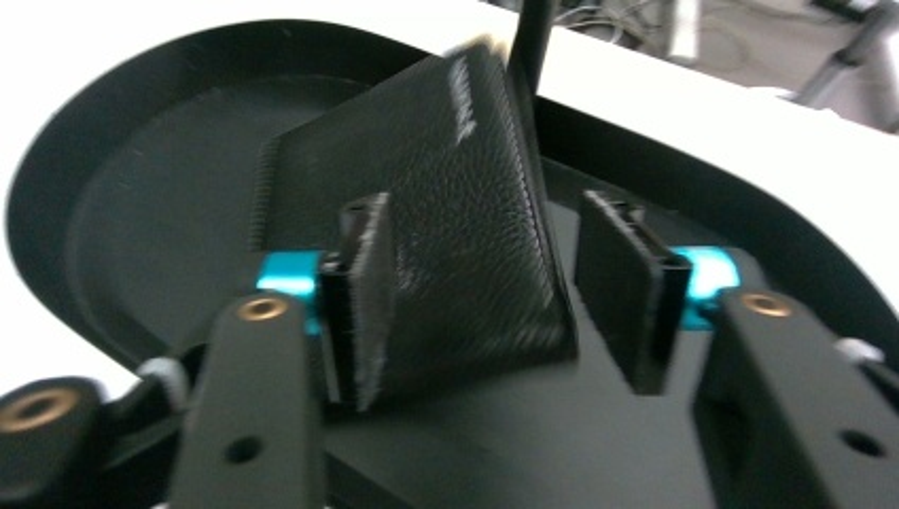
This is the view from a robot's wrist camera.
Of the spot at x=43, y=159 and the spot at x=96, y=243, the spot at x=96, y=243 is lower.
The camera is 151 mm above the work surface.
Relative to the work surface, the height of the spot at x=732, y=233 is 21 mm.
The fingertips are 55 mm off the work surface.
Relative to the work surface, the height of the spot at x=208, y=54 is 25 mm.
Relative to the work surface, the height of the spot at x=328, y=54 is 25 mm.
